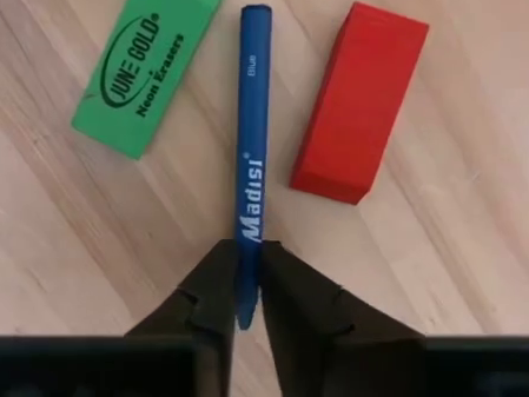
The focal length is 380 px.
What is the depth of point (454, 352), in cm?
3.5
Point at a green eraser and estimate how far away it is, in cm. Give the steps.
Pixel: (174, 0)
Edges: (108, 39), (181, 75)
Size in the image = √((181 − 108)² + (75 − 39)²) = 81 px
True size ≈ 2.0 cm
Depth = focal length × true size / size in the image = 380 × 2.0 / 81 = 9.4 cm
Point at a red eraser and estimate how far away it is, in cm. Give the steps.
Pixel: (381, 38)
Edges: (324, 195), (390, 13)
Size in the image = √((390 − 324)² + (195 − 13)²) = 194 px
True size ≈ 4.8 cm
Depth = focal length × true size / size in the image = 380 × 4.8 / 194 = 9.4 cm
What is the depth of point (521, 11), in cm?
10.0
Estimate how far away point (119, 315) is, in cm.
11.4
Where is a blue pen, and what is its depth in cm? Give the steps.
Pixel: (256, 14)
Edges: (246, 329), (257, 5)
Size in the image = √((257 − 246)² + (329 − 5)²) = 324 px
True size ≈ 8.5 cm
Depth = focal length × true size / size in the image = 380 × 8.5 / 324 = 10.0 cm
